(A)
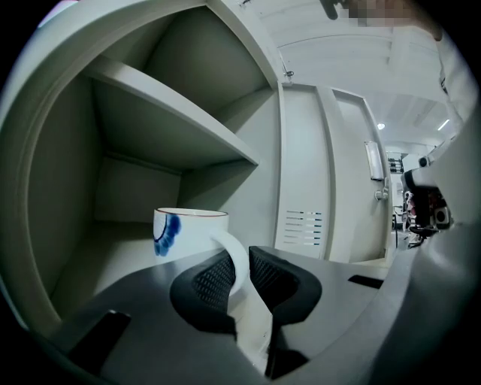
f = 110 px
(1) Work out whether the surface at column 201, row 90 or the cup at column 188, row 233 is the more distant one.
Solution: The surface at column 201, row 90
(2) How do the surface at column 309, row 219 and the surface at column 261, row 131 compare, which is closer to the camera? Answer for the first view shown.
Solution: The surface at column 309, row 219
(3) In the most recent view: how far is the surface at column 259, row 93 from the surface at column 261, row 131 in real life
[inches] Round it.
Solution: 6 in
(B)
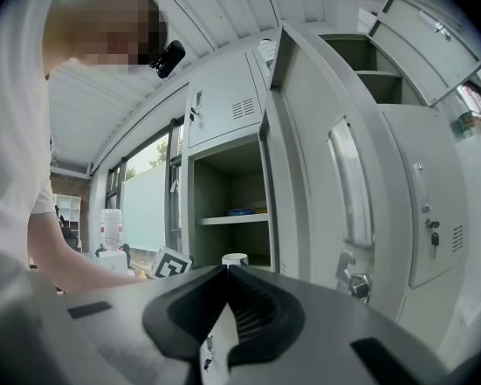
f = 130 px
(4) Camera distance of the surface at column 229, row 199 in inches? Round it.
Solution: 28 in
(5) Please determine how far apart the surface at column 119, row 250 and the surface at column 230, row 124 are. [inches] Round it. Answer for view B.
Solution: 66 in
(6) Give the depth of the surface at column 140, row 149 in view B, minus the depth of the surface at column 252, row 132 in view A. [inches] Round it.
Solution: 66 in
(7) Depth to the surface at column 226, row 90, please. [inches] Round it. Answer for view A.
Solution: 11 in
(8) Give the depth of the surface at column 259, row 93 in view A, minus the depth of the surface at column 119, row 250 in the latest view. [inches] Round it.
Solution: -31 in
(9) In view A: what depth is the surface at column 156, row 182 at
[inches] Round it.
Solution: 14 in
